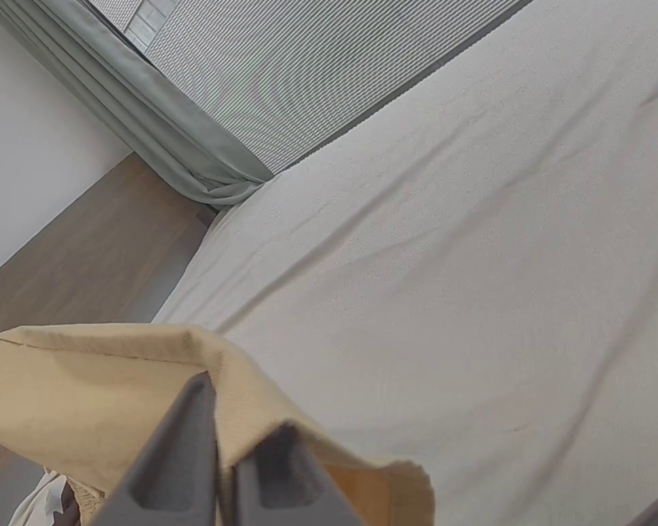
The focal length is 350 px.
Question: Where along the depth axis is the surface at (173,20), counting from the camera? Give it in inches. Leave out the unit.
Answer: 40.3

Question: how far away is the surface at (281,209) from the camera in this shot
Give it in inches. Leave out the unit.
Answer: 40.8

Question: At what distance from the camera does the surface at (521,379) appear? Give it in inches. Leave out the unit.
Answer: 12.2

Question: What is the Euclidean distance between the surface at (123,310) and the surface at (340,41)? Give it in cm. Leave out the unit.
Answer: 118.4

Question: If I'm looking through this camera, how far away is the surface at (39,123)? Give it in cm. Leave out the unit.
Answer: 99.3

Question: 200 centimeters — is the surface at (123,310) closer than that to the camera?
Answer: Yes.

